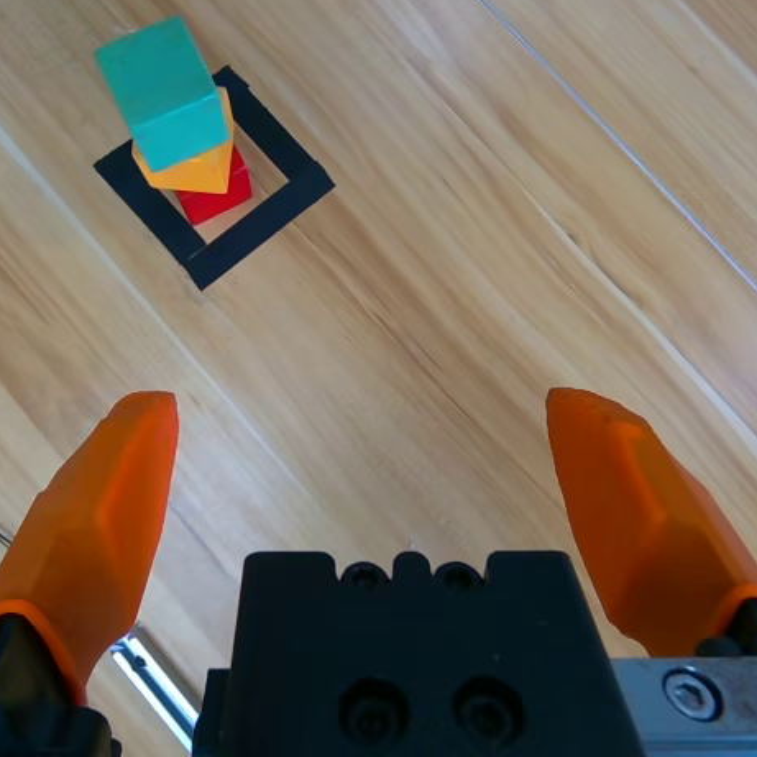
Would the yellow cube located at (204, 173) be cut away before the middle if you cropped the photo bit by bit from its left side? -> Yes.
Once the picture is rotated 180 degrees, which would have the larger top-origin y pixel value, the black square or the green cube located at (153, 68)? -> The green cube.
